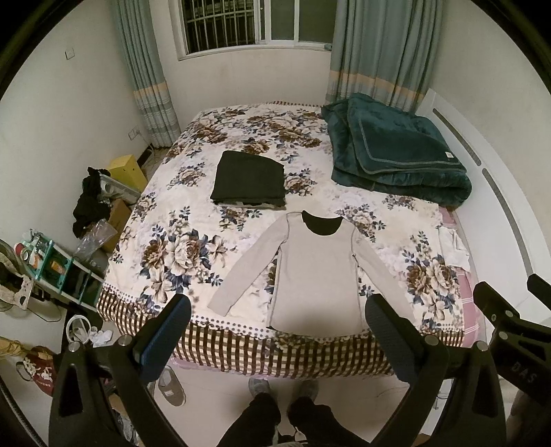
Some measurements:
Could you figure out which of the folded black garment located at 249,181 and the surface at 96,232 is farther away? I think the surface at 96,232.
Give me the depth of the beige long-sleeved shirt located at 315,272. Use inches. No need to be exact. That's 28 inches.
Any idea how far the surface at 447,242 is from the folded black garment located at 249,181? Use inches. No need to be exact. The distance is about 37 inches.
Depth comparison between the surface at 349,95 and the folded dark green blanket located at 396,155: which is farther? The surface at 349,95, by depth.
